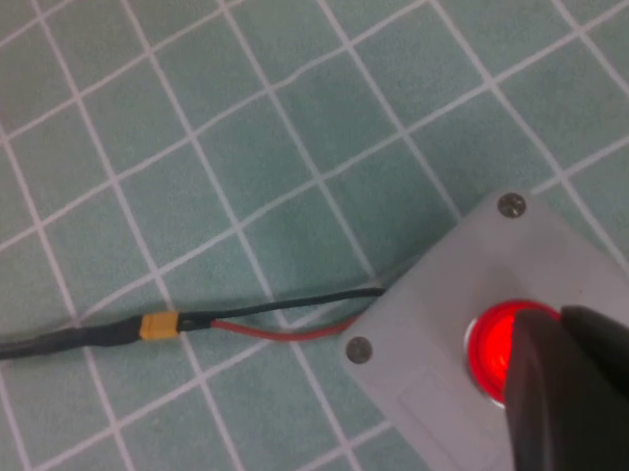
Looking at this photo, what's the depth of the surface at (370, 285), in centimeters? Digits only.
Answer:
24.6
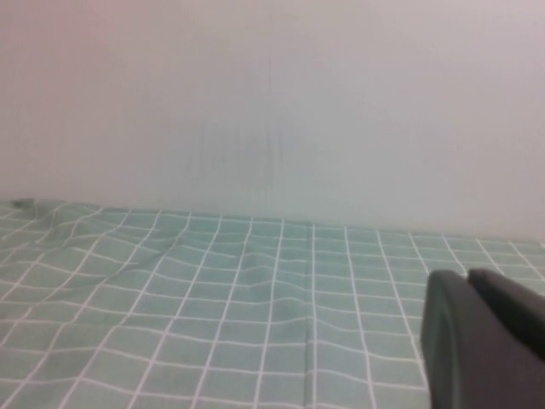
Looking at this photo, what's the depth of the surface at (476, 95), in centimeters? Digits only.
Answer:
69.2
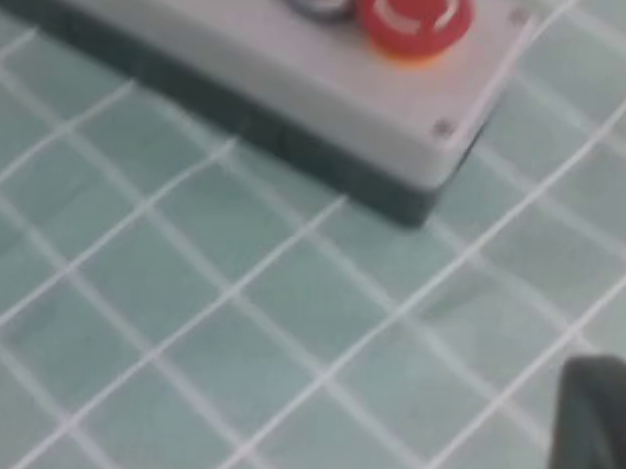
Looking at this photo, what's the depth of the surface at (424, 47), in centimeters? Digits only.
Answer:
41.3
